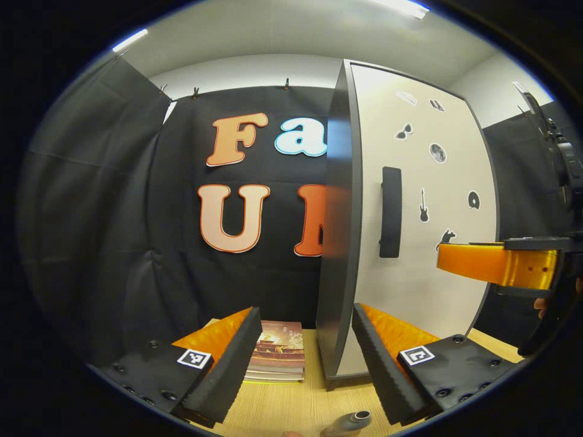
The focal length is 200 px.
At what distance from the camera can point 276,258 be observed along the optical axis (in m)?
0.711

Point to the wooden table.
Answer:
(280, 406)

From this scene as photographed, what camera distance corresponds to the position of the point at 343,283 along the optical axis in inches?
11.45

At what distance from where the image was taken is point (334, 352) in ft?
0.902

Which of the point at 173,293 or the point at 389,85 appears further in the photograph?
the point at 173,293

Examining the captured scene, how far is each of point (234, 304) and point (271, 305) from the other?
167mm

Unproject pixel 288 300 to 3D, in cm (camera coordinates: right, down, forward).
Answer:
(-1.7, 36.8, 70.3)

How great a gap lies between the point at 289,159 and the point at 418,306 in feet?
2.322

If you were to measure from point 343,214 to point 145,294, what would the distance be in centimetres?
84.6

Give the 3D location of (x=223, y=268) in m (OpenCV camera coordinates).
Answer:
(-0.277, 0.229, 0.732)

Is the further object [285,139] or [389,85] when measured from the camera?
[285,139]

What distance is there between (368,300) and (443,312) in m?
0.197

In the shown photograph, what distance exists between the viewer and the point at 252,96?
82.2 centimetres

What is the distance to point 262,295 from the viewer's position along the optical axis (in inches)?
28.12

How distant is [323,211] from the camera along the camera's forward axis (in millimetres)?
698

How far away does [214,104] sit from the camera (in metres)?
0.817

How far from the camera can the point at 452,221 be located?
0.261m

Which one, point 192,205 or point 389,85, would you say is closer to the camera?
point 389,85

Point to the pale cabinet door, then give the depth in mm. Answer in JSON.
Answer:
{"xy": [431, 242], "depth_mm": 263}
